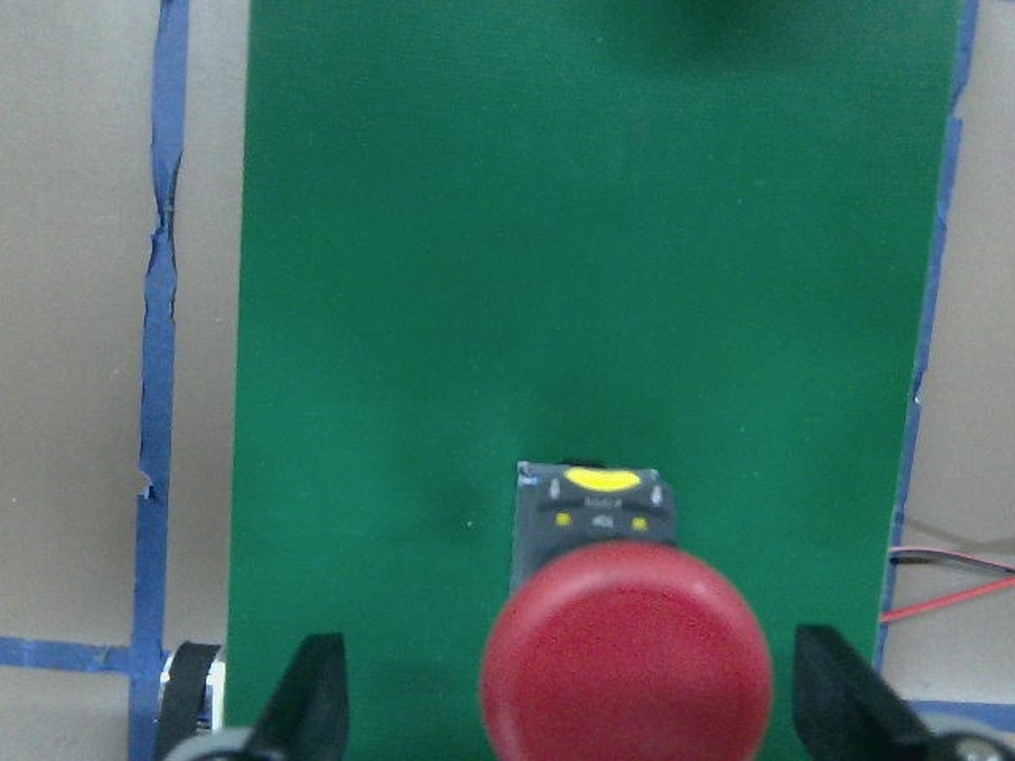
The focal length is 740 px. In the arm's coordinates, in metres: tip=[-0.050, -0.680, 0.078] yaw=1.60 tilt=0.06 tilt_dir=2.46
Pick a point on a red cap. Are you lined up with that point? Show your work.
Red cap: at (627, 653)
Going straight down, the gripper lands at: (565, 646)
Offset right in the picture ≈ 0.009 m
Offset up in the picture ≈ 0.009 m
Picture right, in the arm's axes = (cos(yaw), sin(yaw)) = (cos(1.60), sin(1.60)) = (-0.029, 1.000)
Picture up, in the arm's axes = (-sin(yaw), cos(yaw)) = (-1.000, -0.029)
Move = offset right × picture right + offset up × picture up = 0.009 × (-0.029, 1.000) + 0.009 × (-1.000, -0.029) = (-0.009, 0.009) m
Goal = tip + move = (-0.050, -0.680) + (-0.009, 0.009) = (-0.059, -0.671) m
Distance to move = √((-0.009)² + 0.009²) = 0.013 m
Lined up (within 0.02 m)? 0.013 < 0.02, so yes
